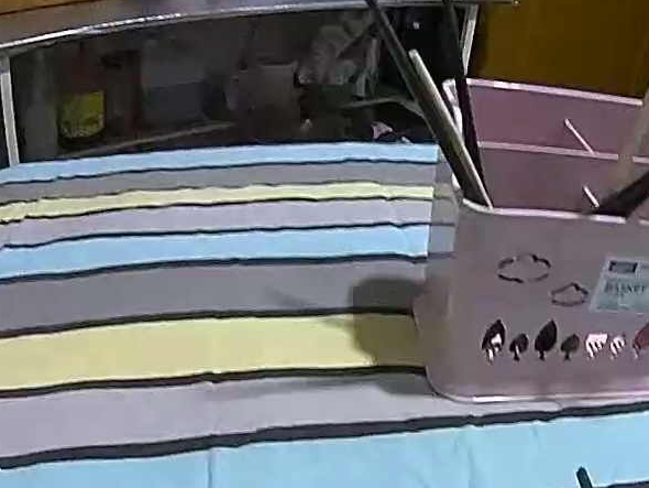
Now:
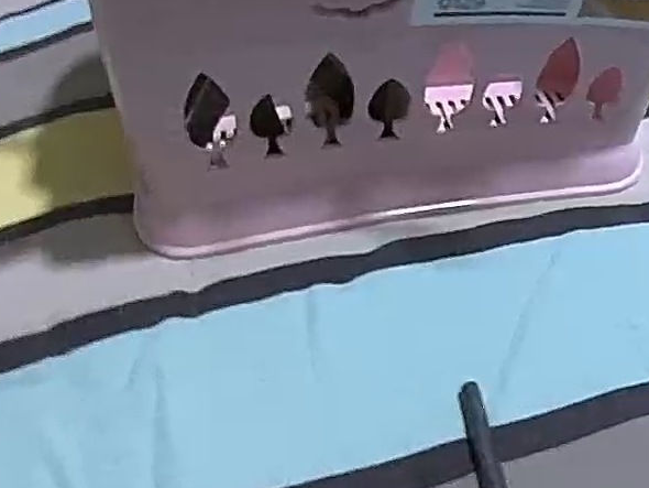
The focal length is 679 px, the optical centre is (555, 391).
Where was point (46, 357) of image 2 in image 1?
[404, 432]
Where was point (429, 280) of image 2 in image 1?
[583, 425]
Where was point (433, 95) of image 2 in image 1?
[589, 342]
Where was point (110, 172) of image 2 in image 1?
[406, 352]
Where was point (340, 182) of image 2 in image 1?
[540, 377]
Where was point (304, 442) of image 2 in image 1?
[536, 481]
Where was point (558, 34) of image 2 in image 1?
[645, 319]
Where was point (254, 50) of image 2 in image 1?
[522, 313]
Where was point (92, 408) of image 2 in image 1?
[432, 457]
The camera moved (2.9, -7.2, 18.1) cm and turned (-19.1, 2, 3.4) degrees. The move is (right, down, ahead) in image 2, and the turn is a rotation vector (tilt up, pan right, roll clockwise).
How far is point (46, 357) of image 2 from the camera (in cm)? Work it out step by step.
Same point in image 1: (404, 432)
Lens distortion: too large to triangulate
Depth ≈ 12.1 cm
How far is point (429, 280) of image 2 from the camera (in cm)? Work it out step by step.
Same point in image 1: (583, 425)
Lens distortion: small
Corrected for the turn = (583, 425) rotated by (19.1, -2, -3.4) degrees = (555, 192)
Parallax in x = 555 - 429 = 126 px
Pixels from centre = 555 - 555 = 0 px
Depth = (focal length · move right - pixels from centre · move ahead) / parallax = (679 · 2.9 - 0 · 18.1) / 126 = (1969.1 - 0) / 126 = 1969.1 / 126 = 15.6 cm
